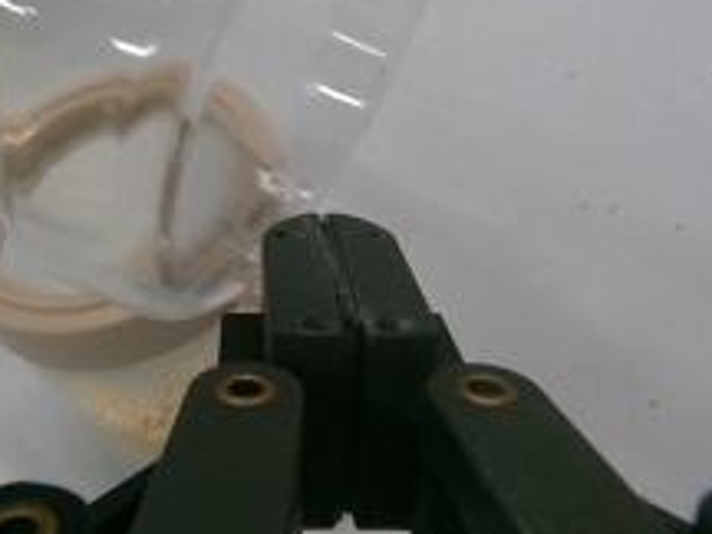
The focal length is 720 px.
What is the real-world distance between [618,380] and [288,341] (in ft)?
0.518

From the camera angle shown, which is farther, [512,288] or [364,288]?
[512,288]

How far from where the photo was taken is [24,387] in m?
0.235

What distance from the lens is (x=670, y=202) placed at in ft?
0.814

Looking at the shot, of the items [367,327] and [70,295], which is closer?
[367,327]

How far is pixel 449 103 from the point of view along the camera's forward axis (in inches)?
11.42

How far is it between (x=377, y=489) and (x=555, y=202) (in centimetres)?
18.8

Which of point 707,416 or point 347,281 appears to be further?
point 707,416

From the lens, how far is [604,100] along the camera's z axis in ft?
0.917

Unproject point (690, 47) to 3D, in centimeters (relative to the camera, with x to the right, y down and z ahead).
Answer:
(12.8, -8.5, 29.1)

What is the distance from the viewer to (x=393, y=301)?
87 mm

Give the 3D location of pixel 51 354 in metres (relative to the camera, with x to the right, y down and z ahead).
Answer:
(-0.062, 0.018, 0.141)

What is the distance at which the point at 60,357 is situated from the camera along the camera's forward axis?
142mm

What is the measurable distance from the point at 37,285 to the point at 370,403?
0.094 meters

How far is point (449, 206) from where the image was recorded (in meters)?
0.259

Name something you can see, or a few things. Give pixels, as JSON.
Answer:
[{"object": "clear lid", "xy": [206, 57]}]

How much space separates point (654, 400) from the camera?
21.0cm

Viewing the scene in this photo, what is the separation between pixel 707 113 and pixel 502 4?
3.96 inches
